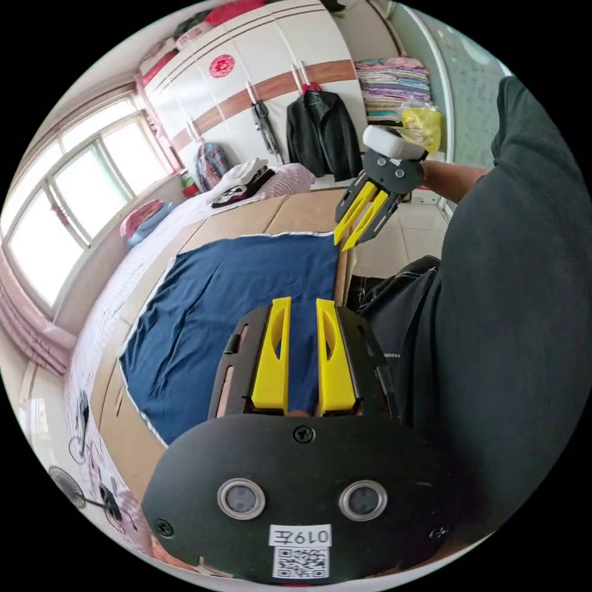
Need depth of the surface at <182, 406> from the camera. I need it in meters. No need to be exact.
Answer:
Approximately 0.34m.
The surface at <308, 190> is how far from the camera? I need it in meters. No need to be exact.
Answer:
Approximately 1.52m.
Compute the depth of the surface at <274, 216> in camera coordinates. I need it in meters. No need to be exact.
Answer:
Approximately 0.76m.
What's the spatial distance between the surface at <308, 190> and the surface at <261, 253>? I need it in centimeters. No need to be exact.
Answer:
Approximately 134cm.
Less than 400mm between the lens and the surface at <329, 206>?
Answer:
No.
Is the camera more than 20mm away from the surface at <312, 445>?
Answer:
Yes.
